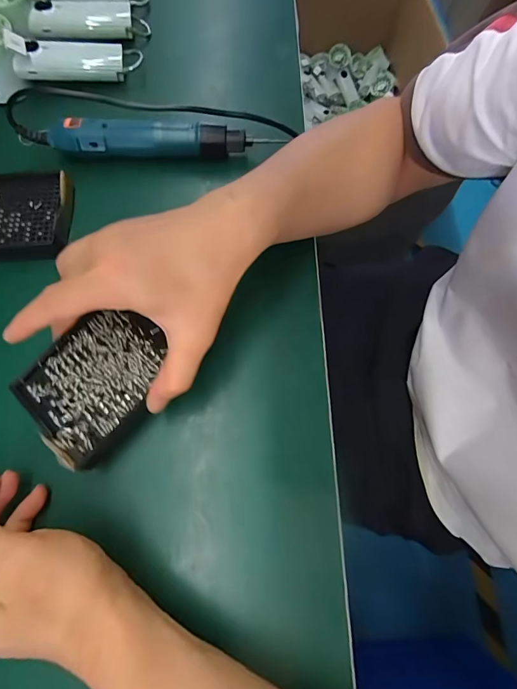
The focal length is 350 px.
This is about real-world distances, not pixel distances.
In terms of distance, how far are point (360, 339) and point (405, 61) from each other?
1.230m

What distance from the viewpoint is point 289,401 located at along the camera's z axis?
0.291m

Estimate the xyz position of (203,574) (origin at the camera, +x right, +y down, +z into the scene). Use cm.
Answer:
(-4.0, 16.2, 25.0)

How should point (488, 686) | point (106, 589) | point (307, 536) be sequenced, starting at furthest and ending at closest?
point (488, 686) → point (307, 536) → point (106, 589)

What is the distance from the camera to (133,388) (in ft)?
0.836

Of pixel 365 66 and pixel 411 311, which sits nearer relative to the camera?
pixel 411 311

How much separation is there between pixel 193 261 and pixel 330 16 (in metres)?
1.162

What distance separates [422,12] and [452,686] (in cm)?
169.6

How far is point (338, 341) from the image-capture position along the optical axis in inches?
17.97

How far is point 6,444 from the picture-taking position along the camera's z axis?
1.041ft

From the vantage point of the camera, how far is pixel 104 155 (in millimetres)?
357

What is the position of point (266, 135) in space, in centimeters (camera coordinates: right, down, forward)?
(0.6, -21.6, 36.4)

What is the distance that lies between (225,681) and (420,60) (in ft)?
5.206

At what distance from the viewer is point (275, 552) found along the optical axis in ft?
0.862

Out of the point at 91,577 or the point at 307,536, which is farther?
the point at 307,536

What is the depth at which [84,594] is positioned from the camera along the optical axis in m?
0.181

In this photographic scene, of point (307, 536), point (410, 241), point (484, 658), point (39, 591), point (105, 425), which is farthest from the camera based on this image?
point (484, 658)

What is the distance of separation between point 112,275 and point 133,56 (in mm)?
379

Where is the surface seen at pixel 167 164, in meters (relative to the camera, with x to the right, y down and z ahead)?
(-0.101, -0.196, 0.374)

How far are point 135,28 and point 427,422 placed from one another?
573mm

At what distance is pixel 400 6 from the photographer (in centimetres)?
106.3

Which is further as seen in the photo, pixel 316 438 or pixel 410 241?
pixel 410 241

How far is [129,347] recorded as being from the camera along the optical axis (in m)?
0.266
